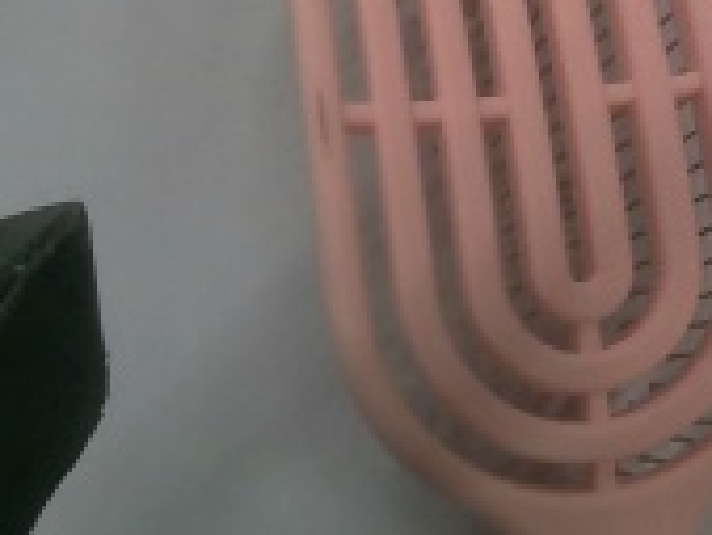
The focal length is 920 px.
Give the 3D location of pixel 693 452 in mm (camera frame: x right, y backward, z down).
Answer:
(48, -130, 26)

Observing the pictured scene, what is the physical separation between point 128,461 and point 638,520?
8.2cm

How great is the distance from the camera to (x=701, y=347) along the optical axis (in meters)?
0.127

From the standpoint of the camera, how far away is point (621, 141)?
0.425 ft

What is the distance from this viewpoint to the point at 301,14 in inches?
4.86

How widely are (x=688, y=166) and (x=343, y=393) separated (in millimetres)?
68

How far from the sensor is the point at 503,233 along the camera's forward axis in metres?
0.131

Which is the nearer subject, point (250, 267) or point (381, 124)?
point (381, 124)

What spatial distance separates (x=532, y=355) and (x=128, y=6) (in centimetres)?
9.6

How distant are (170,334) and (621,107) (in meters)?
0.083

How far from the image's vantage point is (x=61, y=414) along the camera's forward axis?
0.088 meters

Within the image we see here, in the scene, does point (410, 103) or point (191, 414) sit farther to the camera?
point (191, 414)

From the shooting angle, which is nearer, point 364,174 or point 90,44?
point 364,174

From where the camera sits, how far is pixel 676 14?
0.429 ft

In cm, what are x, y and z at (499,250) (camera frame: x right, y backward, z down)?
(2.1, -13.0, -0.3)

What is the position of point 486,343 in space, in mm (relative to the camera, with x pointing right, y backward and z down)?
(18, -126, 10)

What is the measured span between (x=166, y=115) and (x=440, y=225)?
2.35 inches

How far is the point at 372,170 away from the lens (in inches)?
4.98

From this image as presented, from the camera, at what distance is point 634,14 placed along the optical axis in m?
0.129

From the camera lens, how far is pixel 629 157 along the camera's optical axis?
0.130 metres

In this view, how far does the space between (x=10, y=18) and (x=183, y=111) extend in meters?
0.035
